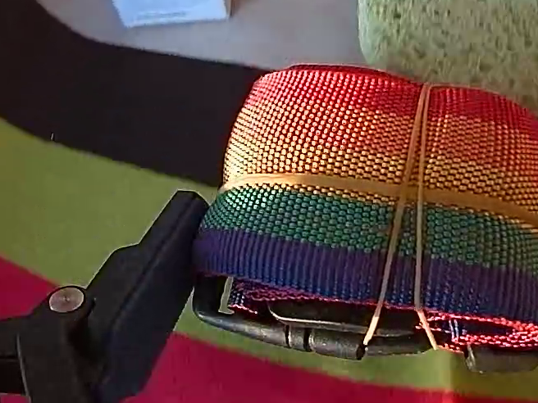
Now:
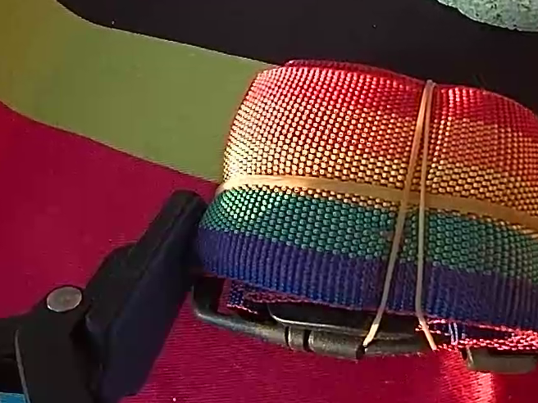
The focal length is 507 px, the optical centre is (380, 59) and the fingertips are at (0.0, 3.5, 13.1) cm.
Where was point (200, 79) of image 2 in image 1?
[140, 199]
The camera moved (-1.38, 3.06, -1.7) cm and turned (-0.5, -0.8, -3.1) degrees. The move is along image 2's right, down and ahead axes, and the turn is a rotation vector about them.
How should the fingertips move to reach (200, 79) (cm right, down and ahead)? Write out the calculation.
In image 1: (140, 199)
Lens distortion: too large to triangulate
Depth by eye ≈ 14.5 cm
Right of the camera ≈ -5.4 cm
Down from the camera ≈ 0.6 cm
From the fingertips = (right, down, depth) - fingertips = (-5.4, 0.6, 14.5) - (0.0, 3.5, 13.1) = (-5.4, -2.9, 1.4) cm
Between the fingers? no
